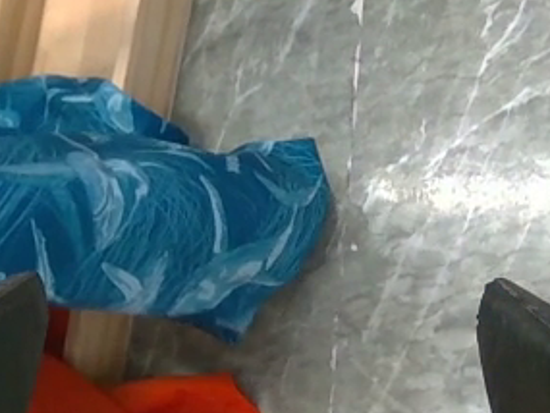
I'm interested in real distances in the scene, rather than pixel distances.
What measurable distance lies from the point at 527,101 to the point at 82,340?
37.9 cm

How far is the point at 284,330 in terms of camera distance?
525mm

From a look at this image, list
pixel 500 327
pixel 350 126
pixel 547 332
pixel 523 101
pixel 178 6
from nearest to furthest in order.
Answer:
pixel 547 332 → pixel 500 327 → pixel 523 101 → pixel 350 126 → pixel 178 6

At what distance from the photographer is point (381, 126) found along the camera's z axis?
48.7cm

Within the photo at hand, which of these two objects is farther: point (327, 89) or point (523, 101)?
point (327, 89)

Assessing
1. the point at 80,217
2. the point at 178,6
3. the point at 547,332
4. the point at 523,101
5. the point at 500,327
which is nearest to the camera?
the point at 547,332

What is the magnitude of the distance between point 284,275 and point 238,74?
0.174m

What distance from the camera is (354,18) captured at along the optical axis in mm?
507

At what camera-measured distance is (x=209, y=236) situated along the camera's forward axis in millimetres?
437

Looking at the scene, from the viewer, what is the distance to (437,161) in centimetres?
45.7

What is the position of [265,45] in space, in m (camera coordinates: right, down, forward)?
(-0.007, -0.119, 0.560)

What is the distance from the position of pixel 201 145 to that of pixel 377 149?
16.5 centimetres

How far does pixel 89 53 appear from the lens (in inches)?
27.50

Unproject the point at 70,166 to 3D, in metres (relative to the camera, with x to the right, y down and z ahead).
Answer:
(-0.108, -0.021, 0.400)

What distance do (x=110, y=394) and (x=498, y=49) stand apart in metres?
0.362

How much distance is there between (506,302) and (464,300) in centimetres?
31.8

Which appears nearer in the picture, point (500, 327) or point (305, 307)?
point (500, 327)

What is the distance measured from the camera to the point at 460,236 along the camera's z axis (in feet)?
1.455

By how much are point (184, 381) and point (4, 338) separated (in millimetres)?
434

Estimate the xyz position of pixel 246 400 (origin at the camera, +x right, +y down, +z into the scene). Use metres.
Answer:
(-0.020, 0.136, 0.535)

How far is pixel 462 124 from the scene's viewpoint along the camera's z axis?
17.66 inches

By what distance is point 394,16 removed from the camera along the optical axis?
48.7cm

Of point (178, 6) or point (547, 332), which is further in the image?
point (178, 6)
